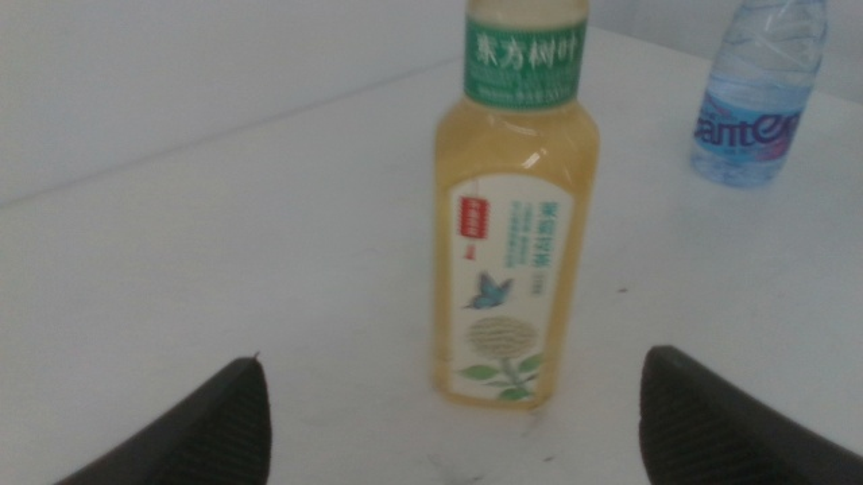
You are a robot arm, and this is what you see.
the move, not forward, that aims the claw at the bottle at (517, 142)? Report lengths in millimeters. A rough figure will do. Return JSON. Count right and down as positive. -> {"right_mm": 25, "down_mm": -27}
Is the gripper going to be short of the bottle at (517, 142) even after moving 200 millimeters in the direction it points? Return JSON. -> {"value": false}
